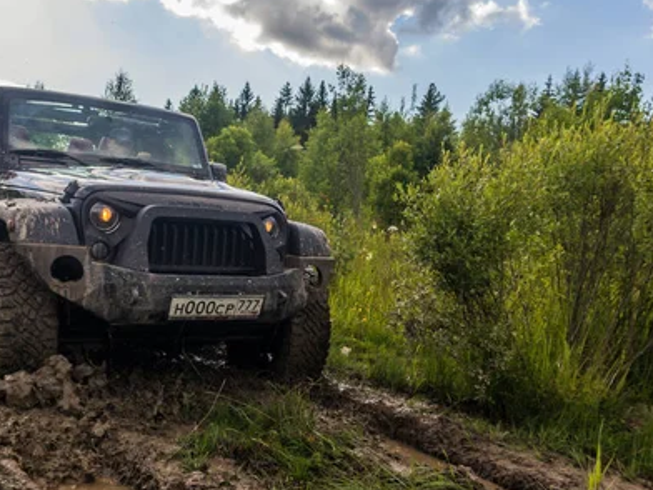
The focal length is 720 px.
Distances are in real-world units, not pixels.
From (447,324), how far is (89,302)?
2107 mm

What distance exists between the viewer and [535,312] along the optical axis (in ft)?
14.7

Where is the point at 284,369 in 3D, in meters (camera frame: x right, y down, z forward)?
(-0.26, 0.76, 4.35)

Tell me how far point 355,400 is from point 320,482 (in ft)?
4.72

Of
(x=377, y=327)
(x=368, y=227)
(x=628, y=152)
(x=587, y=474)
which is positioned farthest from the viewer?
(x=368, y=227)

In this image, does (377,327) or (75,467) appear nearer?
(75,467)

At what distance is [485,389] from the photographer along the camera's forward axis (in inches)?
162

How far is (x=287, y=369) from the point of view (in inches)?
171

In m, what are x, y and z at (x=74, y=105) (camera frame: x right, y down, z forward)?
(-1.76, -0.97, 4.95)

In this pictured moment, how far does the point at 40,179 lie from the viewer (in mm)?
4120

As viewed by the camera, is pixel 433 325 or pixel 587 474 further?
pixel 433 325

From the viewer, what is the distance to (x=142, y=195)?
3671 mm

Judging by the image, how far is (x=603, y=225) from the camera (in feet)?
13.9

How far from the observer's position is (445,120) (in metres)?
47.3

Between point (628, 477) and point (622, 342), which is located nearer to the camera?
point (628, 477)

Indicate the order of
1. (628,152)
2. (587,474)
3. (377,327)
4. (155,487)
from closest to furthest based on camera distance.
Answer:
(155,487)
(587,474)
(628,152)
(377,327)

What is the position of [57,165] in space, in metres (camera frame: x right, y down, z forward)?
(-1.74, -0.51, 4.56)

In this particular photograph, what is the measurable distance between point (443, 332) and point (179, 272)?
1.66 m

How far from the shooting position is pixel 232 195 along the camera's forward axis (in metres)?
4.00

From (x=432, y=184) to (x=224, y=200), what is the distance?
4.24 feet

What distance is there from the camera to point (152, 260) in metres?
3.66

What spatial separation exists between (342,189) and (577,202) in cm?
3620

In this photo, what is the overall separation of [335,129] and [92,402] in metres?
45.3
